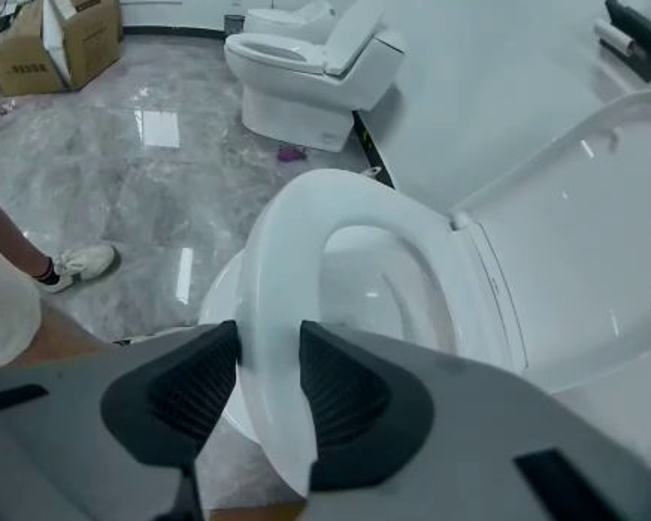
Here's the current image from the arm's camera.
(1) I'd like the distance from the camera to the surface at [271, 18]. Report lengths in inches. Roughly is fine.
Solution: Roughly 37 in.
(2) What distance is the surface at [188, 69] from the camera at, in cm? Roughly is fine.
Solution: Roughly 105 cm from the viewpoint.
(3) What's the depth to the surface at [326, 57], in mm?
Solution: Somewhere near 782 mm.
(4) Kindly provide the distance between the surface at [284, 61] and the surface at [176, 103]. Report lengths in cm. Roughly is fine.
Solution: The distance is about 73 cm.
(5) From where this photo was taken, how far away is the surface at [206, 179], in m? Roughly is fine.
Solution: Its depth is about 0.80 m.
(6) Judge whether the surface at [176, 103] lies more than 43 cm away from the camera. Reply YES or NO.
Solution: YES.
